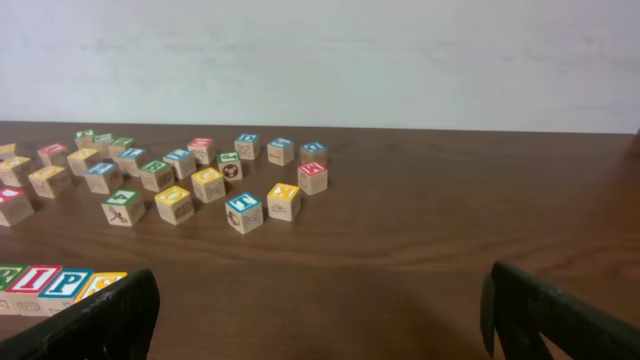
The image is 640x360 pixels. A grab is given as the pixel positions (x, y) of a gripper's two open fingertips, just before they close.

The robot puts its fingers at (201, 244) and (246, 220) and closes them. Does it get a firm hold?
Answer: No

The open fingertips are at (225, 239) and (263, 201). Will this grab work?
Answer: Yes

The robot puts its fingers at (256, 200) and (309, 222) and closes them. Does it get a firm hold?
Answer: Yes

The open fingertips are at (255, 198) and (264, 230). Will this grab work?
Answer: No

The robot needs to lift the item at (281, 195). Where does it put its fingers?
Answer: [[265, 203], [305, 212]]

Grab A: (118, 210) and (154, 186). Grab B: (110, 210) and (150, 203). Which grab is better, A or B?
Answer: B

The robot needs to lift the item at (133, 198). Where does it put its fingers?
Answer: [[106, 227], [145, 199]]

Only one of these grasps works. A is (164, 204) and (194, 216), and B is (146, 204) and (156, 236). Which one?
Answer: A

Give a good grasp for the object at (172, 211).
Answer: [[164, 227], [201, 203]]

